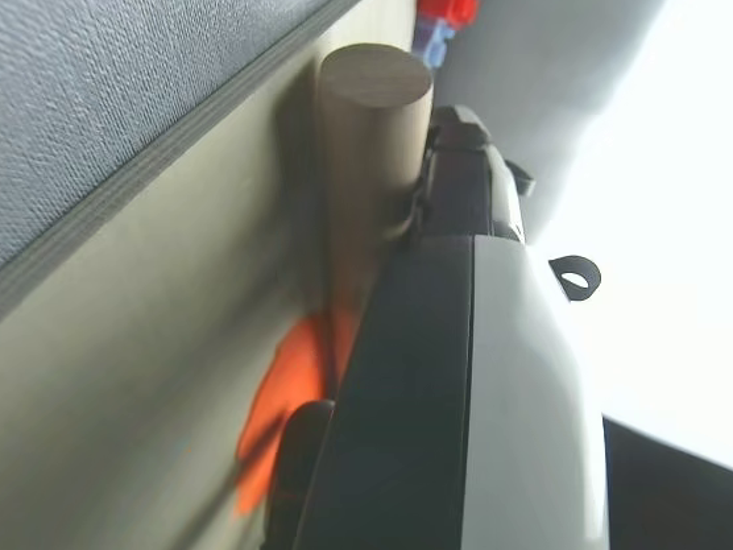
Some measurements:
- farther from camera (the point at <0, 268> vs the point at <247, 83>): the point at <247, 83>
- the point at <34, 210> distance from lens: 6.4cm
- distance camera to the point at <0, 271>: 6.2cm
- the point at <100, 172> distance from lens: 7.1cm
